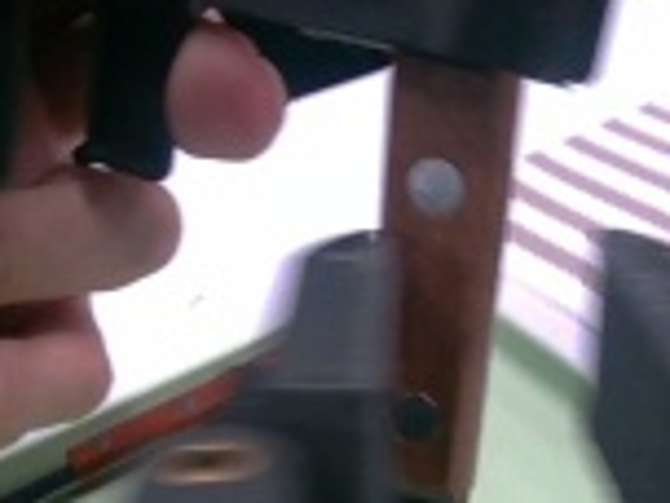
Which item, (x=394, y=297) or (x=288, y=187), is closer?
(x=394, y=297)

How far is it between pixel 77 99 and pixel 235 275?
0.211 metres

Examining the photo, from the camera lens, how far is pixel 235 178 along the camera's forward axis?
45.3cm

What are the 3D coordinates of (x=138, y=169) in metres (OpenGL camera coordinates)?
(-0.033, 0.014, -0.170)

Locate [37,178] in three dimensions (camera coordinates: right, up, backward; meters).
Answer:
(-0.050, 0.012, -0.168)

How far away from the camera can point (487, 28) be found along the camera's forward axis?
0.093 metres

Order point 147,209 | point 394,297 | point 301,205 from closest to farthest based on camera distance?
point 394,297 < point 147,209 < point 301,205

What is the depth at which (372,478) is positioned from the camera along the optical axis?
7.2cm

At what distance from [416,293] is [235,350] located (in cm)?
22.1

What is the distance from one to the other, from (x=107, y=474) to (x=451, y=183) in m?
0.217

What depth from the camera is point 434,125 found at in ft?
0.302

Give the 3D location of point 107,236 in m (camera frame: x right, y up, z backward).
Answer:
(-0.039, 0.002, -0.172)

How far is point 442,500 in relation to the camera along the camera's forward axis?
0.313 feet

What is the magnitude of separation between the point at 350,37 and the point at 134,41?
0.225 ft

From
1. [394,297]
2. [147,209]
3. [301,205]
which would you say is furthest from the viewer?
[301,205]

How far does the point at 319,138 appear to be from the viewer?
0.477 meters

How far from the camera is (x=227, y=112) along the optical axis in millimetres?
159

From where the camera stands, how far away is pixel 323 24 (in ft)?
0.329

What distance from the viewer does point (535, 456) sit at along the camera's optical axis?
0.257 meters

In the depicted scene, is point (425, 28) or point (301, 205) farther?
point (301, 205)

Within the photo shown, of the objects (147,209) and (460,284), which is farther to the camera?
(147,209)

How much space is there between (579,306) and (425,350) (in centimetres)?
23.6
